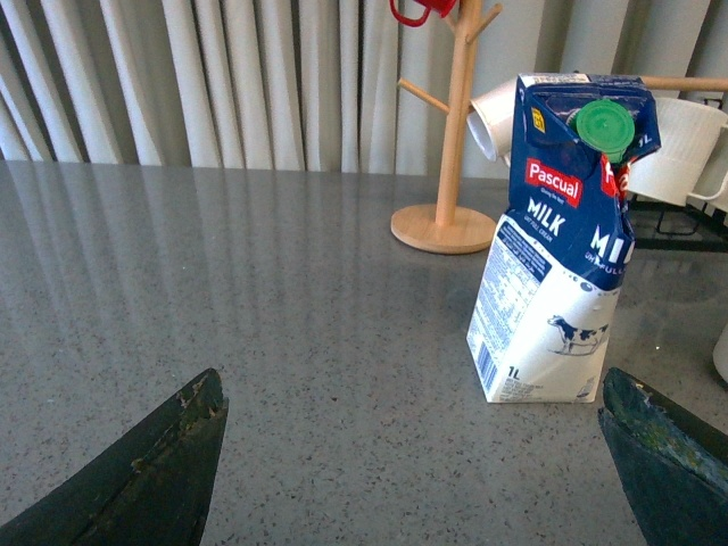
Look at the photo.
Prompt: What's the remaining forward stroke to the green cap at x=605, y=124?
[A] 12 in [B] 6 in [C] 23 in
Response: B

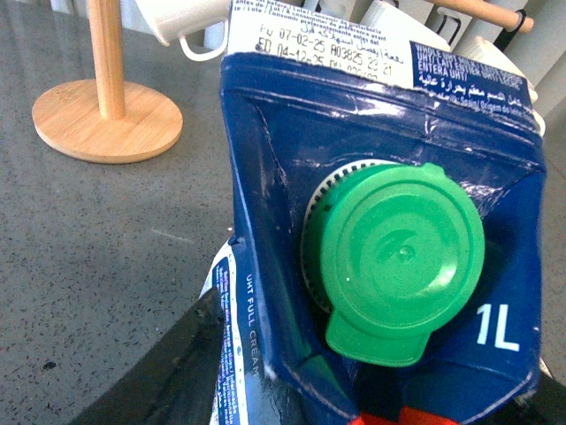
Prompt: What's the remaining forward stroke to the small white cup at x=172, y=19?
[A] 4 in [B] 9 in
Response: B

